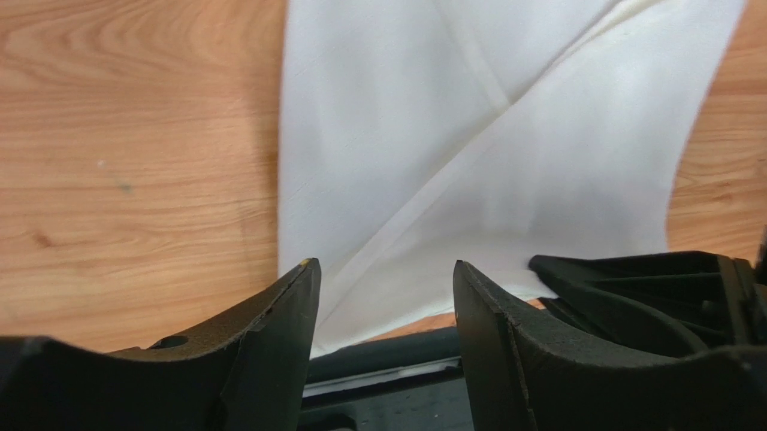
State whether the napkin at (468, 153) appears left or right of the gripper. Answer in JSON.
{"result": "right"}
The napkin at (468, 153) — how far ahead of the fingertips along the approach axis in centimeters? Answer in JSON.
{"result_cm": 7.7}
